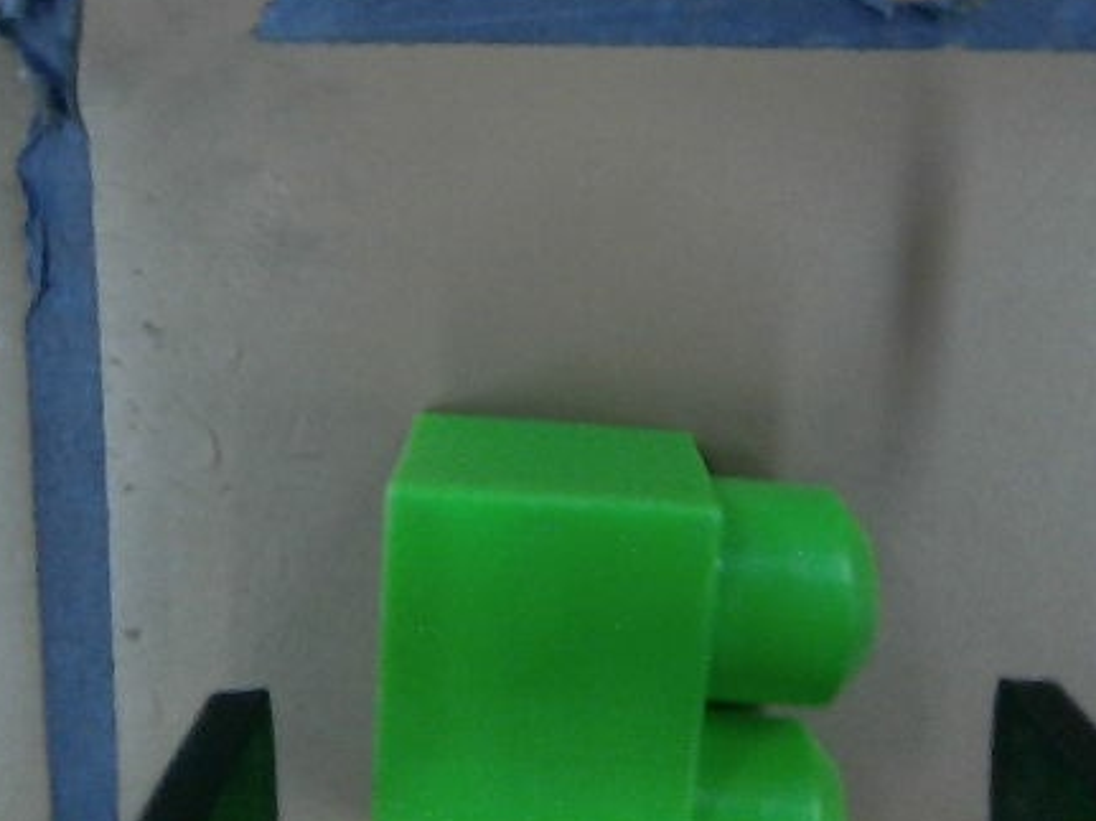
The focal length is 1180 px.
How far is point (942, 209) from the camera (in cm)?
15.6
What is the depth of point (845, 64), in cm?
15.3
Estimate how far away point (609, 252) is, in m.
0.158
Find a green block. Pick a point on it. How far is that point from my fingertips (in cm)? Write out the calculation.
Where the fingertips would meet: pixel (626, 712), depth ≈ 16.0 cm
Green block: pixel (588, 590), depth ≈ 13.1 cm
Forward = object depth − fingertip depth = 13.1 − 16.0 = -2.9 cm
Right of the fingertips ≈ -0.6 cm
Down from the fingertips ≈ -2.4 cm
Straight-line distance = √(forward² + right² + down²) = √((-2.9)² + (-0.6)² + (-2.4)²) = 3.8 cm
